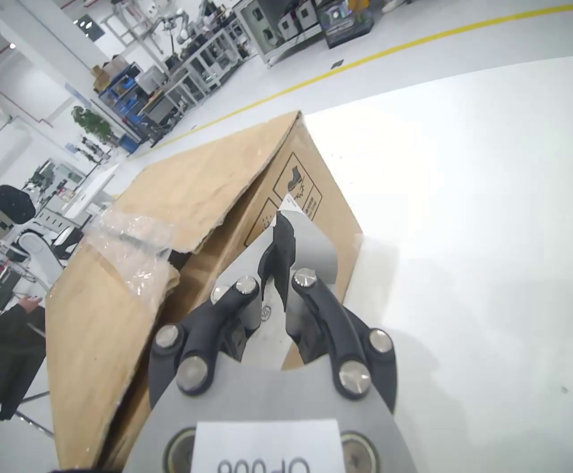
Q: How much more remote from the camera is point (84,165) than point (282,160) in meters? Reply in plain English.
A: 5.01 m, approximately.
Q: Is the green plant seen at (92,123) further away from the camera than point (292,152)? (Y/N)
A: Y
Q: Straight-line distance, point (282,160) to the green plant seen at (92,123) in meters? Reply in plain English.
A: I'd say 6.69 m.
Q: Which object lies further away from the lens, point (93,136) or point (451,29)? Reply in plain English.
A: The more distant is point (93,136).
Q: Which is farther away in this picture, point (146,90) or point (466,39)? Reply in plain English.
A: Point (146,90) is deeper.
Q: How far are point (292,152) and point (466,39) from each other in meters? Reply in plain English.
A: It's about 1.97 m.
